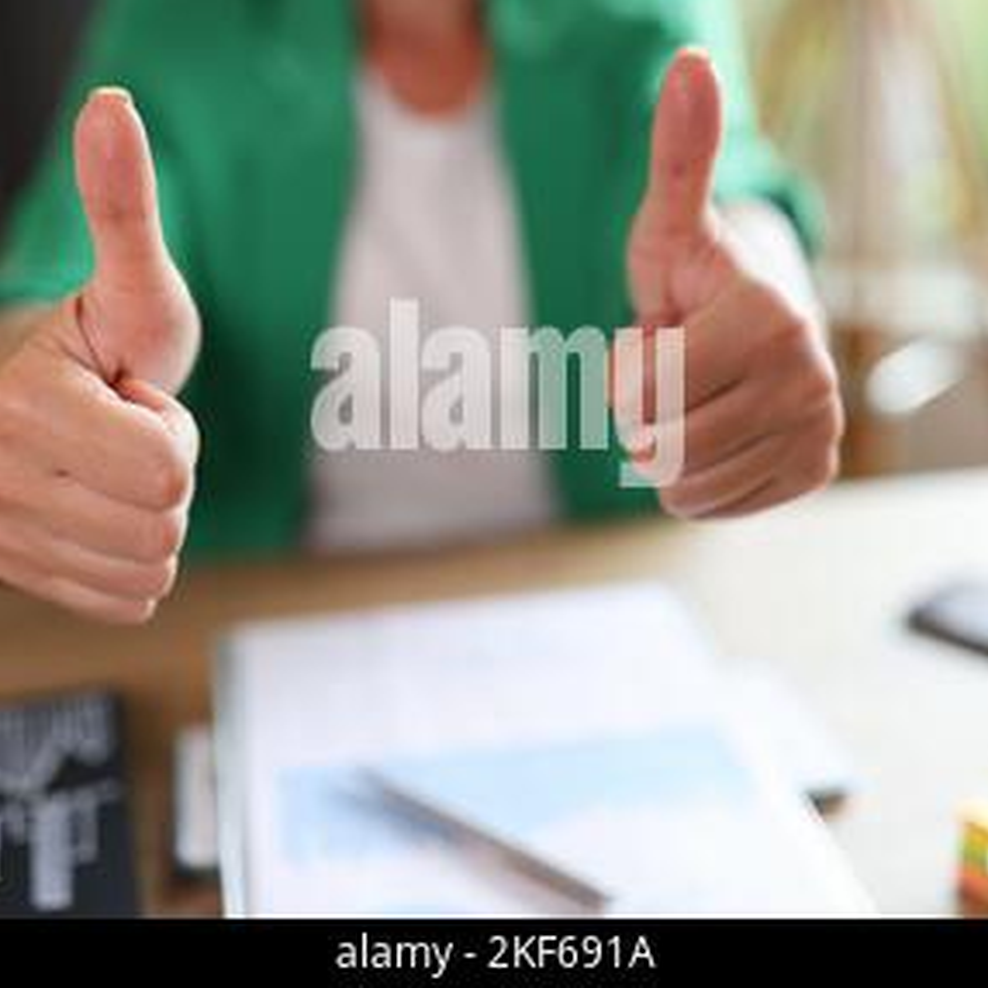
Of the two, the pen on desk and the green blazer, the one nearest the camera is the pen on desk.
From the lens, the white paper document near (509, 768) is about eighty-six centimetres away.
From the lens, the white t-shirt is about one hundred twenty-nine centimetres away.
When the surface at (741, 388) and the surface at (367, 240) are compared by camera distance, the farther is the surface at (367, 240).
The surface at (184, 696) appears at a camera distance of ninety-six centimetres.
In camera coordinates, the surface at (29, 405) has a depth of sixty-nine centimetres.
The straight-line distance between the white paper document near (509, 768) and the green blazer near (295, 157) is forty-nine centimetres.
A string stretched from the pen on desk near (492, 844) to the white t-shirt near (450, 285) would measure fifty-four centimetres.
